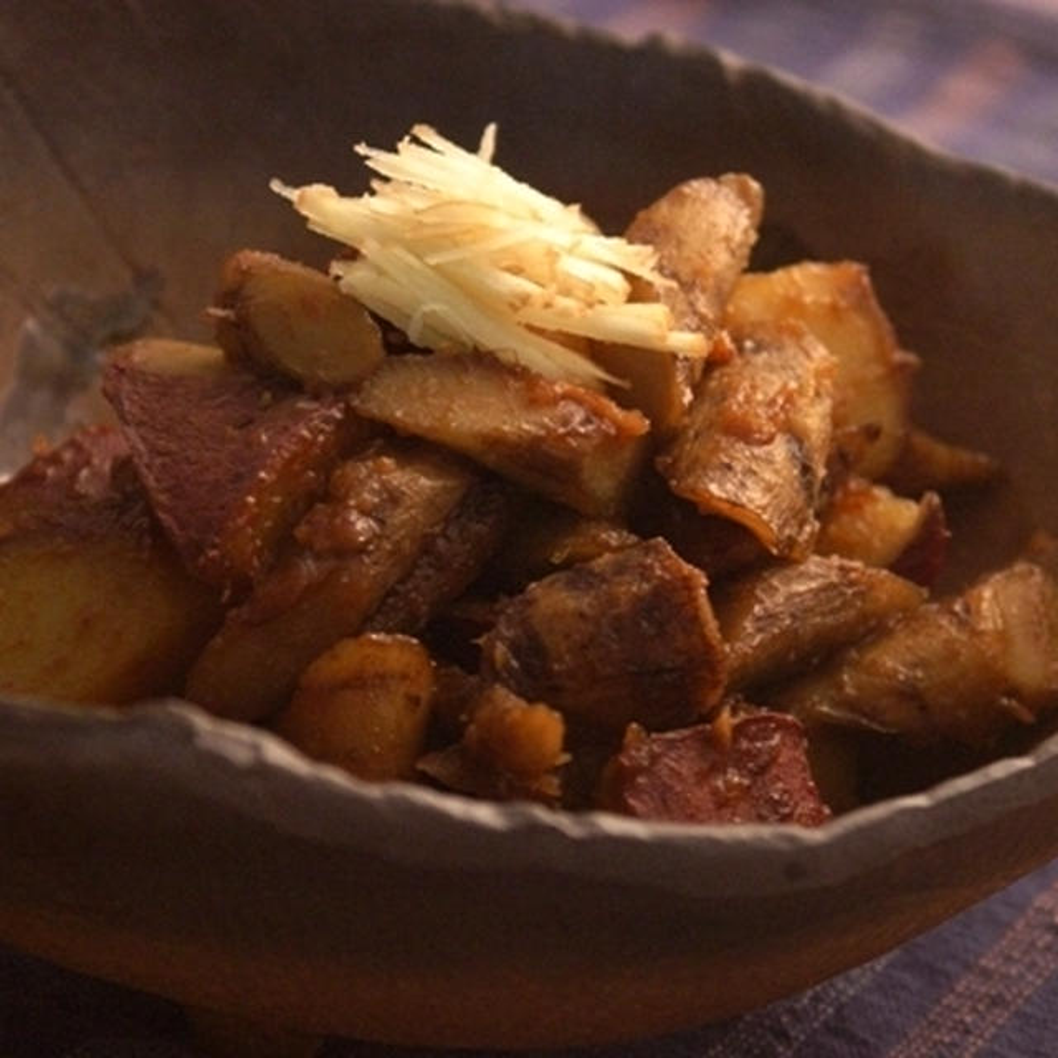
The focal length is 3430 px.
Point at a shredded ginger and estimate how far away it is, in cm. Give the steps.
Location: (486, 260)
Edge pixels: (275, 181), (705, 352)
Size in pixels = sqrt((705 - 275)^2 + (352 - 181)^2) = 463 px
True size: about 5.3 cm
Distance = focal length * true size / size in pixels = 3430 * 5.3 / 463 = 39.3 cm
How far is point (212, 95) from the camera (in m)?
0.484
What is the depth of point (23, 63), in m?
0.472
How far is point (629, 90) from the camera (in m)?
0.493
